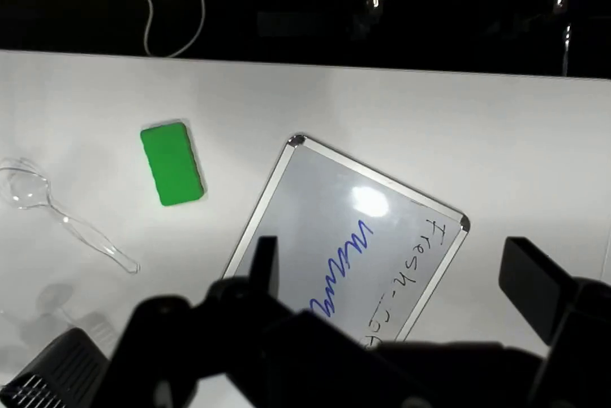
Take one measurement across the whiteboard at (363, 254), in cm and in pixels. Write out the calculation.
Real size ~ 28.6 cm
Edge pixels: (258, 203), (434, 289)
Apparent size = sqrt((434 - 258)**2 + (289 - 203)**2) = 196 px
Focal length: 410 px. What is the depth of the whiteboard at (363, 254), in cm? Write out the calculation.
Distance = focal length * real size / apparent size = 410 * 28.6 / 196 = 59.8 cm
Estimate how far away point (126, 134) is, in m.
0.542
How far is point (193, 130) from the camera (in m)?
0.546
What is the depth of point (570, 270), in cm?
61.3
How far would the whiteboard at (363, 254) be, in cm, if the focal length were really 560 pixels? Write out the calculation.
Distance = focal length * real size / apparent size = 560 * 28.6 / 196 = 81.7 cm
